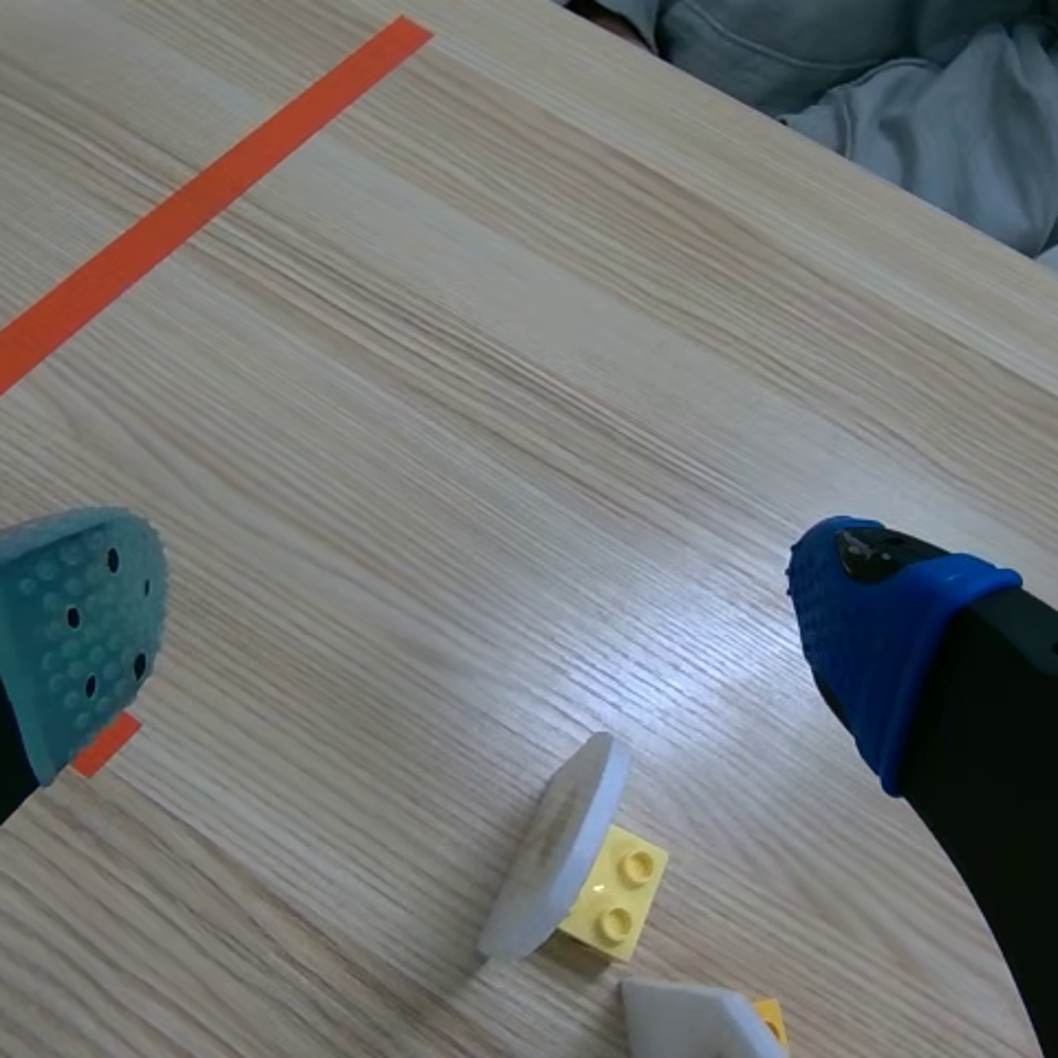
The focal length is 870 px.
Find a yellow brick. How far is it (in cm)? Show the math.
Pixel: (609, 893)
Opposite edges: (591, 948), (647, 840)
Apparent size = √((647 − 591)² + (948 − 840)²) = 122 px
Real size ≈ 3.2 cm
Distance from the camera = focal length × real size / apparent size = 870 × 3.2 / 122 = 22.8 cm
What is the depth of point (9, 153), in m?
0.339
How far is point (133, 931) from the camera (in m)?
0.234
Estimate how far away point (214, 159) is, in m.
0.355
